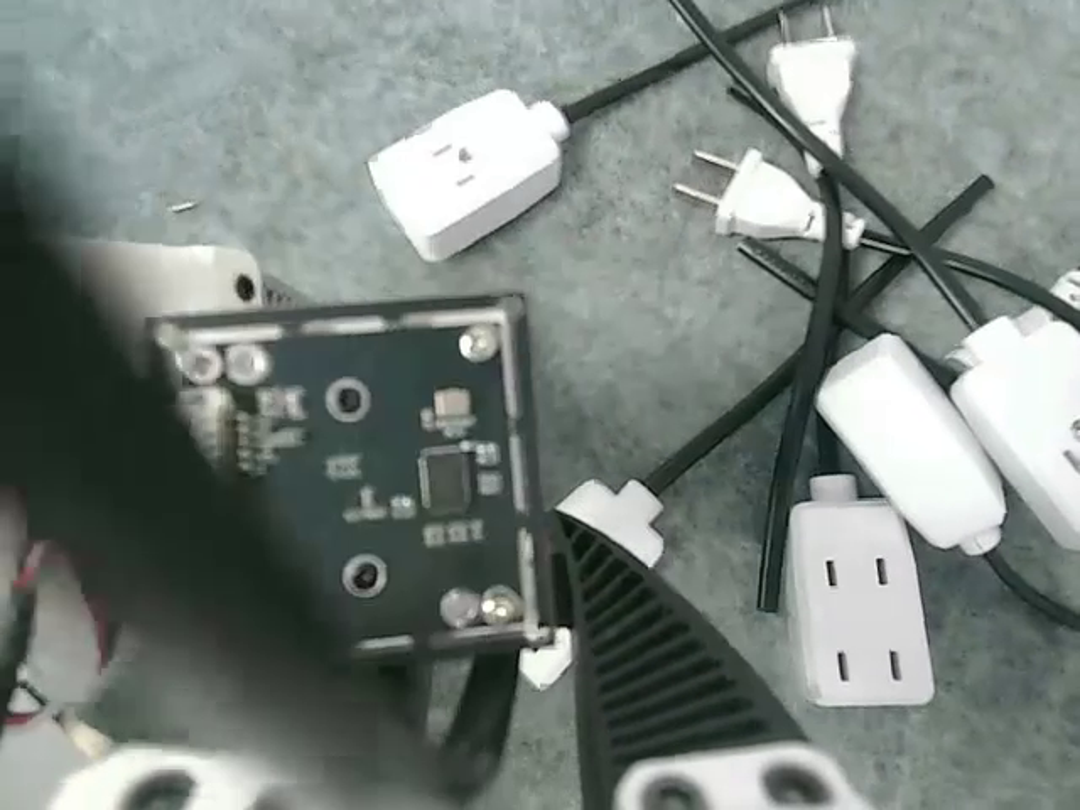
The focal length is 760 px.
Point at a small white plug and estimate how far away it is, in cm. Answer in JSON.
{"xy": [608, 512], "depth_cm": 19.8}
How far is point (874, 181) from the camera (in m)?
0.22
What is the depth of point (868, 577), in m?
0.19
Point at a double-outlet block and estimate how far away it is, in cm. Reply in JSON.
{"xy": [861, 598], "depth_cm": 18.4}
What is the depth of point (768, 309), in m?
0.22
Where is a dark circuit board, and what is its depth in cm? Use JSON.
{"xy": [363, 475], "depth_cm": 10.0}
